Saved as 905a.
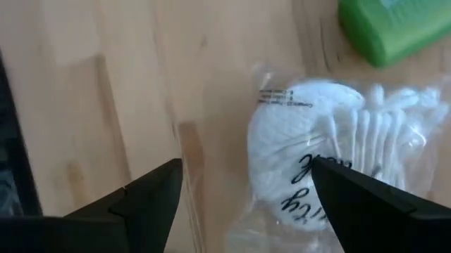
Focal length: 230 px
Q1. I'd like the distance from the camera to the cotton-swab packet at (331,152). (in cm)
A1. 10.5 centimeters

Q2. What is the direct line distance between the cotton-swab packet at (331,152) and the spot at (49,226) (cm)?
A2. 10.2 centimeters

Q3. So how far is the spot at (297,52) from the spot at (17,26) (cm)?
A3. 20.4 centimeters

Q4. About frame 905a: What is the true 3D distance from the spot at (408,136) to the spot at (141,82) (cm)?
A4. 15.1 centimeters

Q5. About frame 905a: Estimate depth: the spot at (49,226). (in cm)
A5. 3.6 centimeters

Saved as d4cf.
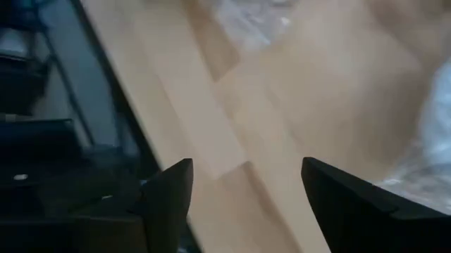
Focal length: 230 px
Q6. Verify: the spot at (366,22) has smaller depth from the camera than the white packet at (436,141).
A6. No

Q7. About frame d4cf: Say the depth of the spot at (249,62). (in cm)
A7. 17.8 centimeters

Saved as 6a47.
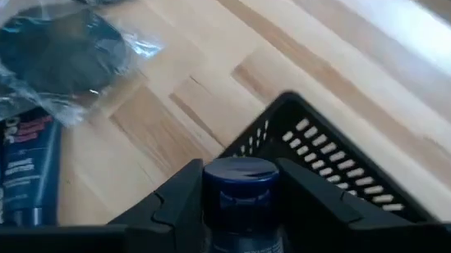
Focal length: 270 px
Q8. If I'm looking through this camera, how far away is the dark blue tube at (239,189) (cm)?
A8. 8.2 centimeters

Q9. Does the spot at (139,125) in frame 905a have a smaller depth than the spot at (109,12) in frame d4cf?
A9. Yes

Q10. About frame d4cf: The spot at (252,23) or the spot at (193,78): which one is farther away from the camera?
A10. The spot at (193,78)

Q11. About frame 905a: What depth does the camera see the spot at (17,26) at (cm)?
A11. 17.0 centimeters

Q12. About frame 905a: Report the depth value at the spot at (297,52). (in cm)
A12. 12.4 centimeters

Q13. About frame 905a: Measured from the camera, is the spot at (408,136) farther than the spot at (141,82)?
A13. No

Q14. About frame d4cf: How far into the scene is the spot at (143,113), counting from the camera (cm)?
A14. 24.5 centimeters

